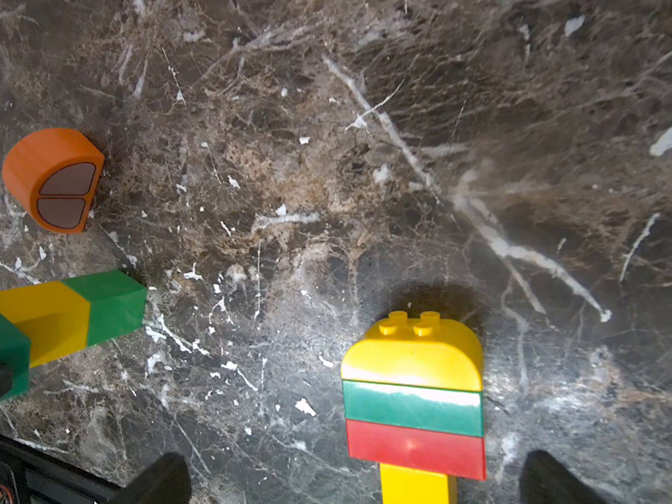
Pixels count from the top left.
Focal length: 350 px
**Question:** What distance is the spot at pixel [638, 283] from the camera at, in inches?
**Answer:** 5.4in.

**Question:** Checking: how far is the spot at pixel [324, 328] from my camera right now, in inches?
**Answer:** Roughly 7.9in.

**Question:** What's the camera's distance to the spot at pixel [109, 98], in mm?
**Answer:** 248mm from the camera.

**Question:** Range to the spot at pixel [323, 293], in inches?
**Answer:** Estimated at 7.8in.

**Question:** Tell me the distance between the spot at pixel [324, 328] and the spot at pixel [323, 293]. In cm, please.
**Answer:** I get 2.0cm.

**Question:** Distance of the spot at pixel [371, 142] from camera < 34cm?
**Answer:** Yes

